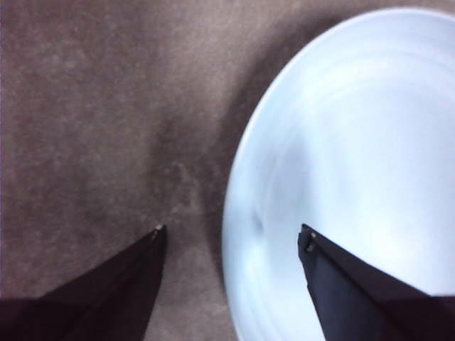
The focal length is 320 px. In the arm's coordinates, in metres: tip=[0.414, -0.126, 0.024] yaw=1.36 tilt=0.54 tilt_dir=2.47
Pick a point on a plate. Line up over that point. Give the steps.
Plate: pixel (346, 150)
Going straight down, the gripper lands at: (230, 235)
Gap right in the picture ≈ 0.063 m
Gap up in the picture ≈ 0.040 m
Picture right, in the arm's axes = (cos(yaw), sin(yaw)) = (cos(1.36), sin(1.36)) = (0.209, 0.978)
Picture up, in the arm's axes = (-sin(yaw), cos(yaw)) = (-0.978, 0.209)
Move = gap right · picture right + gap up · picture up = 0.063 · (0.209, 0.978) + 0.040 · (-0.978, 0.209) = (-0.026, 0.070) m
New position = tip + move = (0.414, -0.126) + (-0.026, 0.070) = (0.388, -0.056) m
Length of the move = √((-0.026)² + 0.070²) = 0.075 m
Lined up already (within 0.02 m)? 0.075 ≥ 0.02, so no
